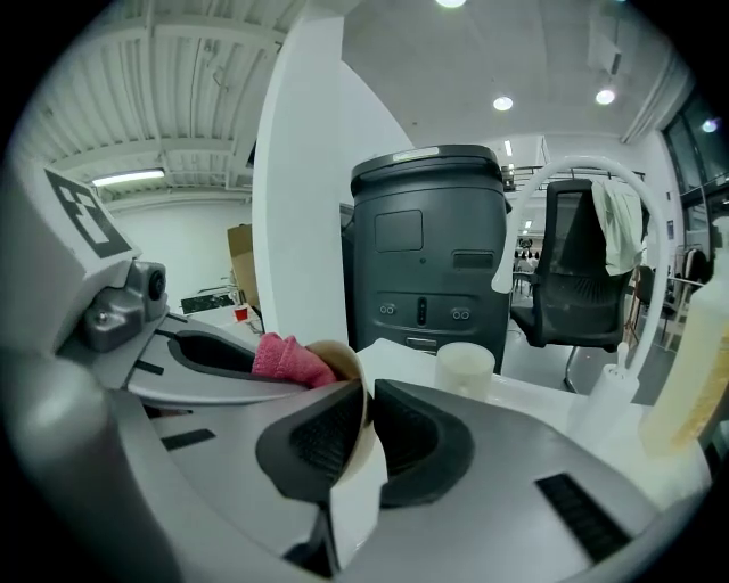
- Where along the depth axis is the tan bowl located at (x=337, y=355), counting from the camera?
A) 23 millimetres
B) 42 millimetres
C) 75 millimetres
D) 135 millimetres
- D
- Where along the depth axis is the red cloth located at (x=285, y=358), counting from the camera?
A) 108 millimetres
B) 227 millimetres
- A
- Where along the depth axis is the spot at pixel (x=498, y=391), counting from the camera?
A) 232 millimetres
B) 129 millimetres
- A
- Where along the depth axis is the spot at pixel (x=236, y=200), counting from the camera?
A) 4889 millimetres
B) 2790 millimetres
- B
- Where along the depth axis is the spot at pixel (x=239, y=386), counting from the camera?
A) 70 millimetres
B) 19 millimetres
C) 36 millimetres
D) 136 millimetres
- A
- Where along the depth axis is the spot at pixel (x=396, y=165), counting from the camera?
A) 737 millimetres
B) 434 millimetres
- B
